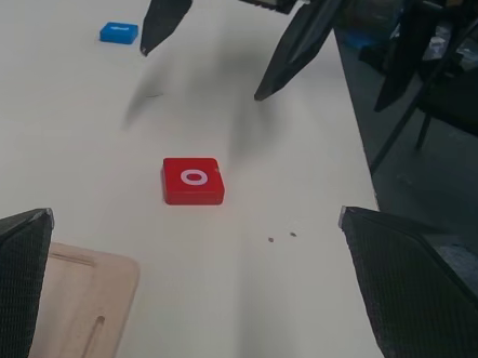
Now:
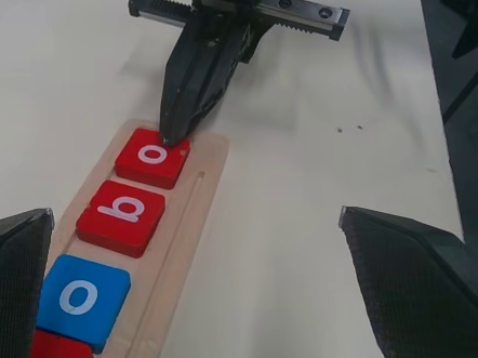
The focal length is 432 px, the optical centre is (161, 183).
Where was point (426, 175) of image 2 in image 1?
hidden
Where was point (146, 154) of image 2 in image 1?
hidden
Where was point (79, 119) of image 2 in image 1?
out of view
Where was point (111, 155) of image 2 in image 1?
out of view
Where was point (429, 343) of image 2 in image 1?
on the gripper
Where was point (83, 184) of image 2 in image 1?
out of view
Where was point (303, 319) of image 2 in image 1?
out of view
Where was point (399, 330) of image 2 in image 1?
on the gripper
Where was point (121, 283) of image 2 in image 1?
out of view
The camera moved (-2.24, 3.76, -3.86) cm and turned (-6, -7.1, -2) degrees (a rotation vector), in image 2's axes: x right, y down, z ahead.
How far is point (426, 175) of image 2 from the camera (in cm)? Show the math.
Match in image 1: hidden, so can't triangulate
Depth by eye ≈ 21.4 cm
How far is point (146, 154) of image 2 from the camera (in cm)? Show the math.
Match in image 1: hidden, so can't triangulate
Depth by eye ≈ 21.5 cm
